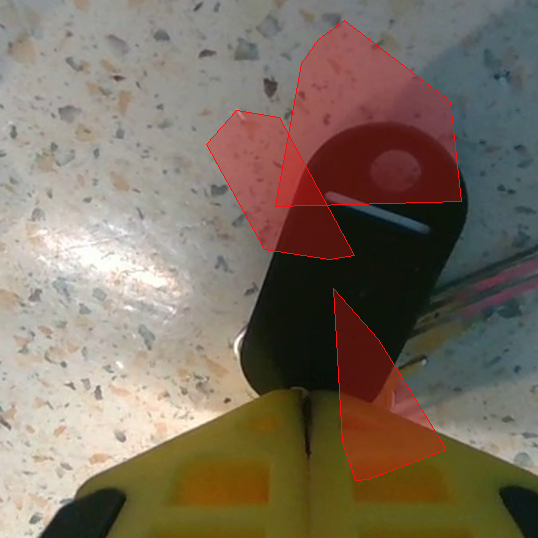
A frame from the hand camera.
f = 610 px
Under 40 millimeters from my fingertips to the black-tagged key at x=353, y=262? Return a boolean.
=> True
